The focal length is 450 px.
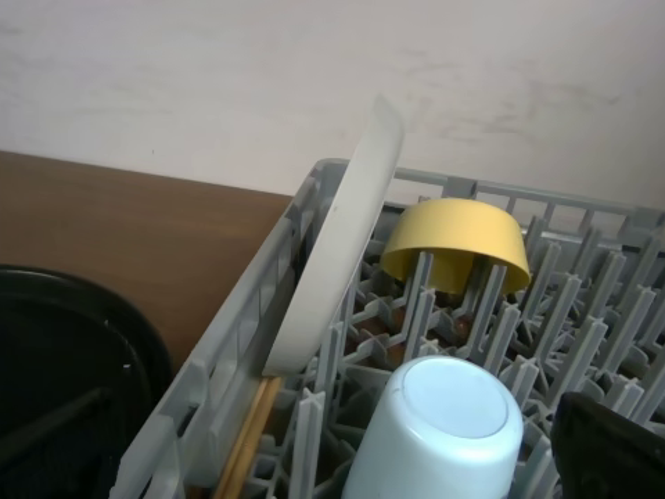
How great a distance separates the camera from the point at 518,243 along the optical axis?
1.091ft

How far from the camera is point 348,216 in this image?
0.747 feet

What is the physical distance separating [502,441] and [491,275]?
17.7 cm

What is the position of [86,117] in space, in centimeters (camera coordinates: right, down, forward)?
(-34.4, -18.5, 62.7)

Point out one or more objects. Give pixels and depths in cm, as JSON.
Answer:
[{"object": "wooden chopsticks", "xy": [245, 435], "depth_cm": 25.7}, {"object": "plate", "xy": [340, 237], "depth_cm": 22.6}]

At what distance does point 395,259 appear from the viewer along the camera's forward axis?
367 mm

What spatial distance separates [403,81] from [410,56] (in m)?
0.030

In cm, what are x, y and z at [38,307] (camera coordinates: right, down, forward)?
(-24.4, 4.8, 37.2)

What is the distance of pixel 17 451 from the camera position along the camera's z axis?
0.067m

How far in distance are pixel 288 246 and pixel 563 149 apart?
1.383 ft

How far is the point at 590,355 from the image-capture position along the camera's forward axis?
289mm

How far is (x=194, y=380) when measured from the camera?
202 mm

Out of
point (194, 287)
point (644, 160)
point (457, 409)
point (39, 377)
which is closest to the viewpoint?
point (457, 409)

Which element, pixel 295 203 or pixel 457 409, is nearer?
pixel 457 409

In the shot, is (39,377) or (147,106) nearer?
(39,377)

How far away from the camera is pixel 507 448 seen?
0.174 metres

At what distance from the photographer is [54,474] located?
0.074 metres

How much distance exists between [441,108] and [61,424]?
56.4 centimetres
